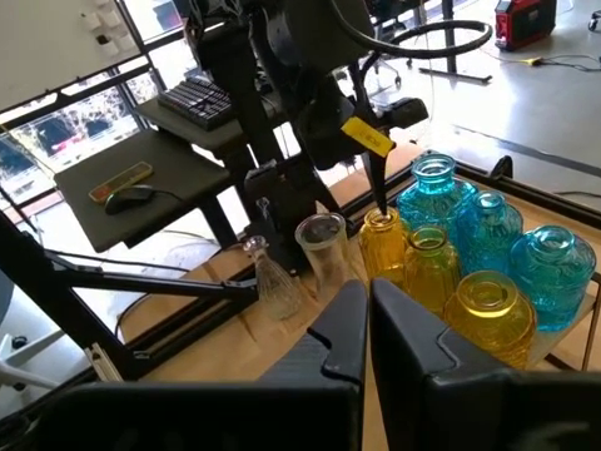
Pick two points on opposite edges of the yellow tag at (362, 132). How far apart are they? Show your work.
Actual span ≈ 4.6 cm
Opposite edges: (345, 121), (390, 150)
Apparent span = √((390 − 345)² + (150 − 121)²) = 54 px
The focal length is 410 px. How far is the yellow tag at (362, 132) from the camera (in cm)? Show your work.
Distance from the camera = focal length × actual span ÷ apparent span = 410 × 4.6 ÷ 54 = 34.9 cm
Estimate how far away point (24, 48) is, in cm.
240.0
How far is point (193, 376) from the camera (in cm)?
63.2
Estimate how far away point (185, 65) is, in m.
3.11
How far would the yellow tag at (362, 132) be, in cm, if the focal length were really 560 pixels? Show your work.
Distance from the camera = focal length × actual span ÷ apparent span = 560 × 4.6 ÷ 54 = 47.7 cm
